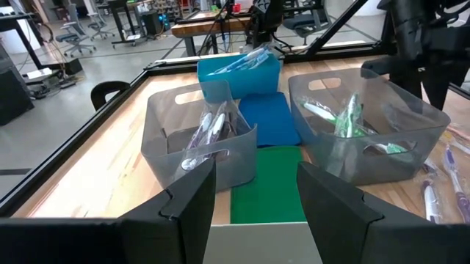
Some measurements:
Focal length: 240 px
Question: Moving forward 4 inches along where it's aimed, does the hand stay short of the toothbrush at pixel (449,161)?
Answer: yes

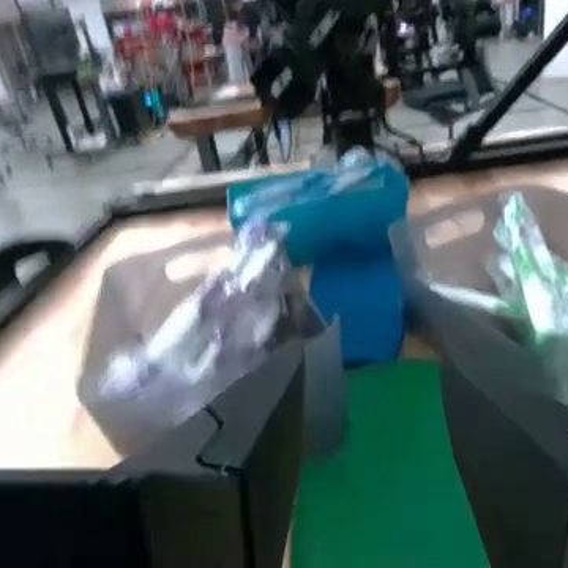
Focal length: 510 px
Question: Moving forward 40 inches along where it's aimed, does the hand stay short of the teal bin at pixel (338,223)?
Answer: no

